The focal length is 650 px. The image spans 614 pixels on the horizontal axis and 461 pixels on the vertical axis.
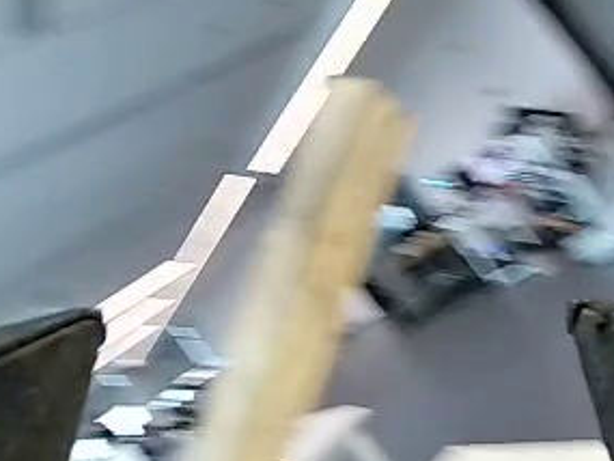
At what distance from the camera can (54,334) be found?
88mm

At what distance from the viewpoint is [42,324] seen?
0.090m

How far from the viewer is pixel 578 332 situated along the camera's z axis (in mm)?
93

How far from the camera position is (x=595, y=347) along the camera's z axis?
3.44 inches
